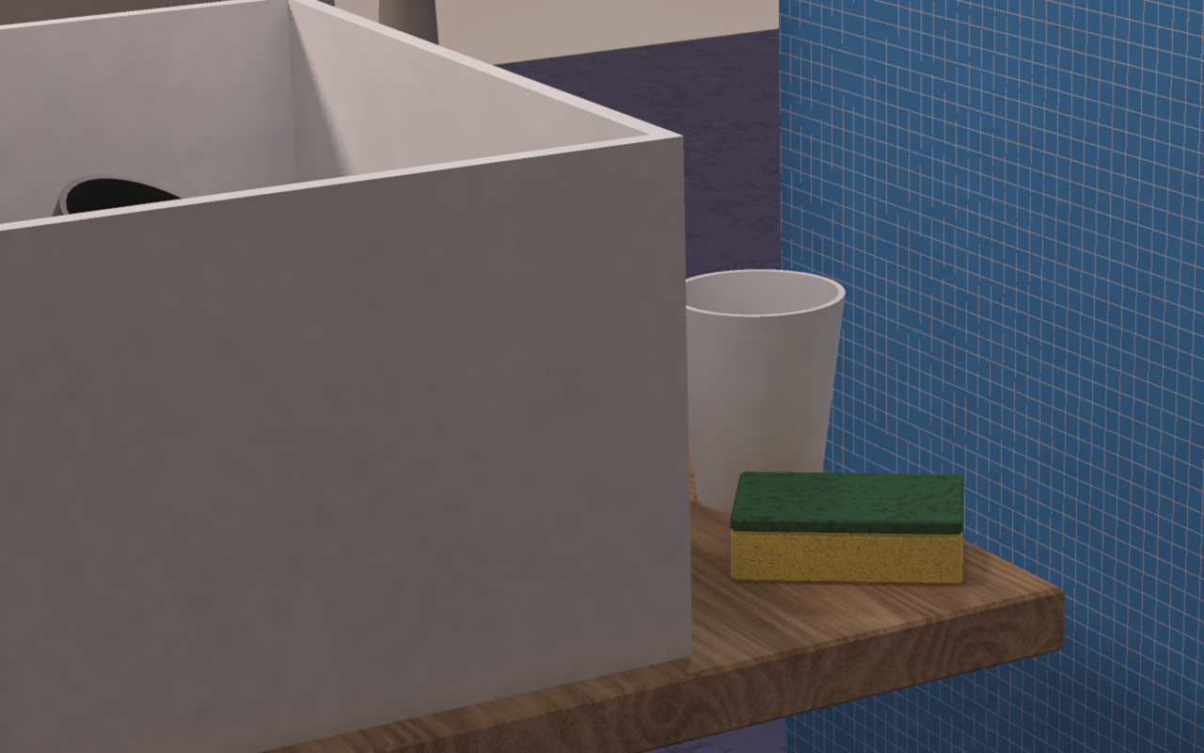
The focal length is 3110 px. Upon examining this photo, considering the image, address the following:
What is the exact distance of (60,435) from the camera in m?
1.134

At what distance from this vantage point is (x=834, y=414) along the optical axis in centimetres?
219.1

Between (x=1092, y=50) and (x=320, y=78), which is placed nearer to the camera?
(x=320, y=78)

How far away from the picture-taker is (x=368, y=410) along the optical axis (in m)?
1.190

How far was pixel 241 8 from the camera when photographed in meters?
1.544

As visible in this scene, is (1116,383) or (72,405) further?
(1116,383)

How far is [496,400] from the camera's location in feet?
3.987

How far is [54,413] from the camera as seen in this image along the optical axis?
1.130m

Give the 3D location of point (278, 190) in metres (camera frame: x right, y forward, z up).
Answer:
(-0.120, 1.153, 0.069)

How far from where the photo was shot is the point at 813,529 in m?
1.357

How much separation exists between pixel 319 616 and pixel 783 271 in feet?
1.231

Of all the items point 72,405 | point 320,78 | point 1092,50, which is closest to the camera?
point 72,405

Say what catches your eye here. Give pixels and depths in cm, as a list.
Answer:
- cup (758, 375): 142.6 cm

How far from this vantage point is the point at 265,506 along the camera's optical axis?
1.180 metres

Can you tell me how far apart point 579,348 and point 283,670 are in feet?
0.561

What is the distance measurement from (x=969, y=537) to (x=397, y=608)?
35.68 inches

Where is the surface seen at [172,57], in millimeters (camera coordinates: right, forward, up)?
(-212, 1533, 157)

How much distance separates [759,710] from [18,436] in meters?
0.343
